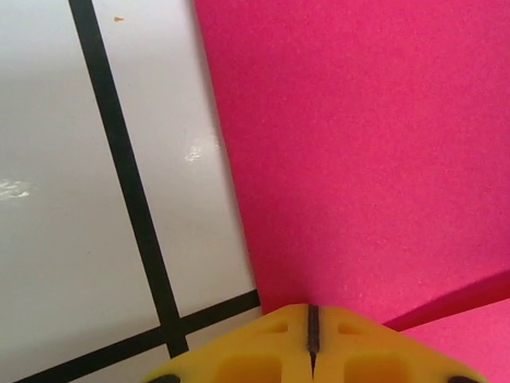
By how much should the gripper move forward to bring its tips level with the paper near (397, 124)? 22 mm
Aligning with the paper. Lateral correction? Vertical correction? 18 mm to the right, 39 mm up
